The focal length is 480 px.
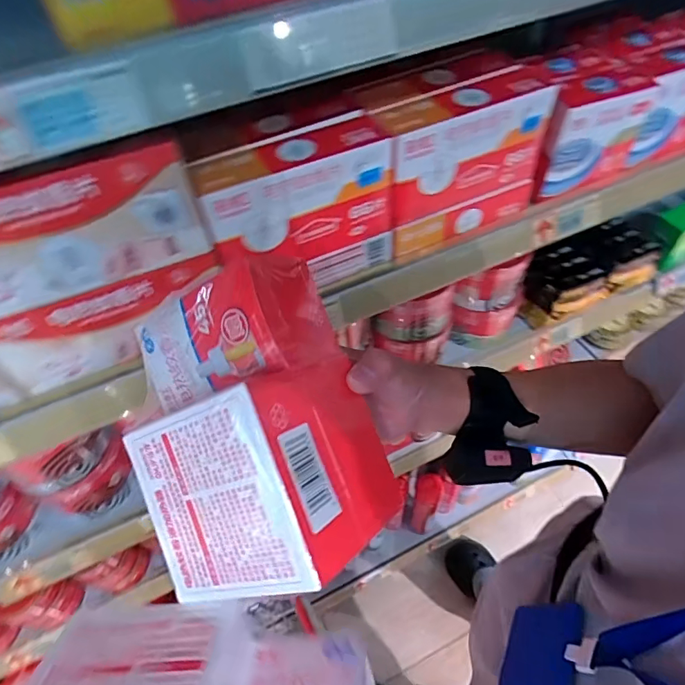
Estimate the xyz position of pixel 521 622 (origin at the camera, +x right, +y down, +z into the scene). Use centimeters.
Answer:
(15.1, 23.6, 40.2)

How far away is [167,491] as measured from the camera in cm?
26.3

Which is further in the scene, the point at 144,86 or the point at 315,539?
the point at 144,86

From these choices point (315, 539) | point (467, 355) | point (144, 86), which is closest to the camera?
point (315, 539)

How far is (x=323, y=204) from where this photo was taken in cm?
45.7

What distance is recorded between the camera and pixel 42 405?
476 mm

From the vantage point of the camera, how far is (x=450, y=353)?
0.87 meters

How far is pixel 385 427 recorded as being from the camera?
0.37m

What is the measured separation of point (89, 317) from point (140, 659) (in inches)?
11.36

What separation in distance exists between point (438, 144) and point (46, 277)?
14.37 inches

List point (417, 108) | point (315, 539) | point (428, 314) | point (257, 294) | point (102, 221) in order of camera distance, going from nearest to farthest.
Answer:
point (315, 539) → point (257, 294) → point (102, 221) → point (417, 108) → point (428, 314)

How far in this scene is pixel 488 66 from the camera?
1.671 ft

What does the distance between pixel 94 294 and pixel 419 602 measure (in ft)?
4.36

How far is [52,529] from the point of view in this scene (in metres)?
0.70

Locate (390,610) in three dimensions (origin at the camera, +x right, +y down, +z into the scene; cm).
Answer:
(13.8, 76.9, 137.0)

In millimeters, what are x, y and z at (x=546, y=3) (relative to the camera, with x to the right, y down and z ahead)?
(179, -297, 419)

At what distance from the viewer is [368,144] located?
0.42m

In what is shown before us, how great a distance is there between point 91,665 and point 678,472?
1.105 feet

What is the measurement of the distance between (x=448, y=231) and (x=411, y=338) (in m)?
0.23

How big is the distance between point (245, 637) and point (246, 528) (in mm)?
96

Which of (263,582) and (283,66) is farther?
(283,66)

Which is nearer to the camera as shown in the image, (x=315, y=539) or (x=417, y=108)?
(x=315, y=539)

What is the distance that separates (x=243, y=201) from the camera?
16.26 inches
